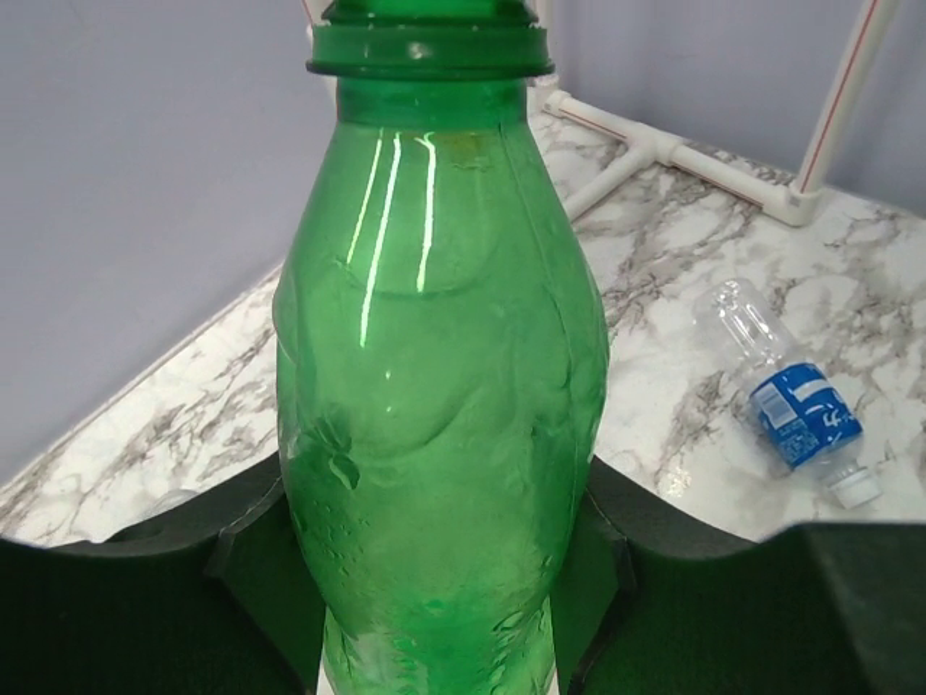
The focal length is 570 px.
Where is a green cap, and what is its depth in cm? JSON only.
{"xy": [387, 39], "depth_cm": 6.1}
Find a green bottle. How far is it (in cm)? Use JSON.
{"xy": [442, 355], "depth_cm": 7.1}
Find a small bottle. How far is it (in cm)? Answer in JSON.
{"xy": [808, 420], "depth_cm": 44.8}
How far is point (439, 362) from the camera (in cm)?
7.1
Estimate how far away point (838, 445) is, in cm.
45.7
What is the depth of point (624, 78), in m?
0.802
